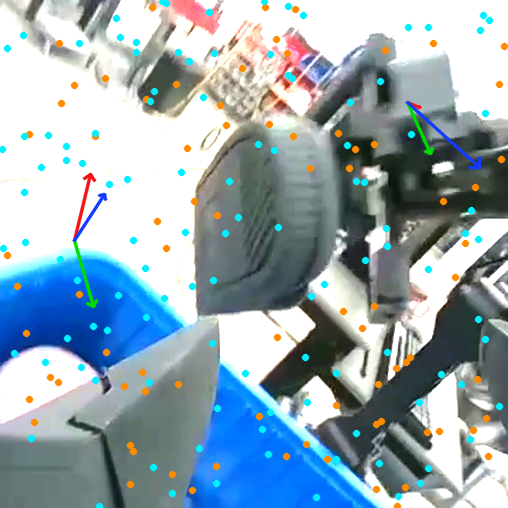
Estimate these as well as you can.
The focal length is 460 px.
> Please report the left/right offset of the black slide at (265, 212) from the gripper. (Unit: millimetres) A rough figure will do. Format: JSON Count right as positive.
{"right_mm": -29}
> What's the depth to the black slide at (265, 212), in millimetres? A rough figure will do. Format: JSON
{"result_mm": 189}
